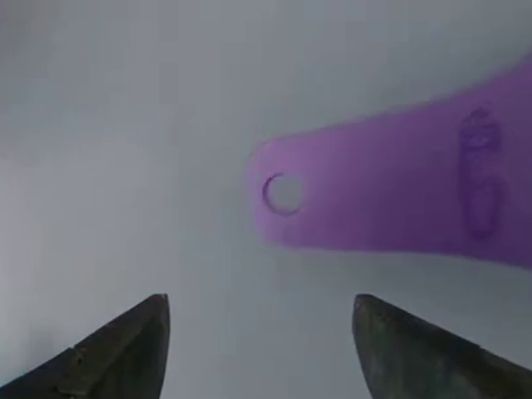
### In a straight line, how far is the purple plastic measuring cup at (481, 184) from the fingertips? Give it in inches.
3.0 inches

